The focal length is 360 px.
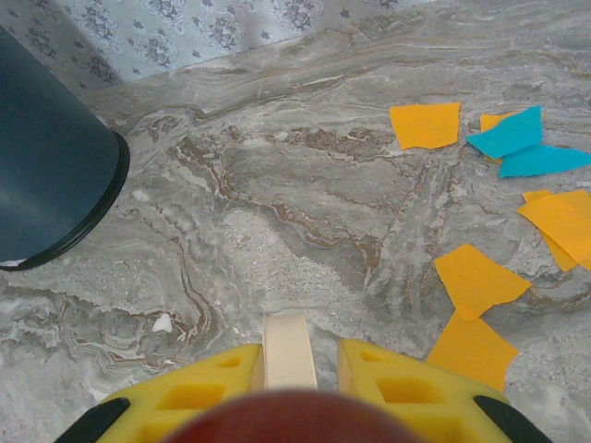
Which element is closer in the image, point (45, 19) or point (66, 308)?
point (66, 308)

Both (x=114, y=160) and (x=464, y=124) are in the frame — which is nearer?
(x=464, y=124)

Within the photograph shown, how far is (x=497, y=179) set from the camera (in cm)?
29.8

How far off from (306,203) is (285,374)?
266 mm

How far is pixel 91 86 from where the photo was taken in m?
0.62

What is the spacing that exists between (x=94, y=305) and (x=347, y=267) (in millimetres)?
267

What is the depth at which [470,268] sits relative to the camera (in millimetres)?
268

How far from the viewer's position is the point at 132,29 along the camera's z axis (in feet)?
1.73

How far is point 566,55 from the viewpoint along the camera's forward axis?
0.34m

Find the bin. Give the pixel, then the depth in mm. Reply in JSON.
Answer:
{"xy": [46, 176], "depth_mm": 386}

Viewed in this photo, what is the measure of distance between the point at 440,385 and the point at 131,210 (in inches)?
16.98

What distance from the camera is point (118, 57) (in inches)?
22.41

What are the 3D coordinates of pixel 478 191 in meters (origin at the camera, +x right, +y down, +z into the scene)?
(0.151, -0.025, 0.298)

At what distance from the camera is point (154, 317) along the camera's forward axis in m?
0.34

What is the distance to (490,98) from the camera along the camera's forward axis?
1.128ft

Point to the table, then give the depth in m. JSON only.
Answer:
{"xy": [278, 185], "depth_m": 0.376}

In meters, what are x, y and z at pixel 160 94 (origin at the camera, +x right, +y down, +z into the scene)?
(-0.210, -0.196, 0.552)

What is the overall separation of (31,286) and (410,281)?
0.42 m

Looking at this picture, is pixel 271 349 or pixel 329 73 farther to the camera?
pixel 329 73
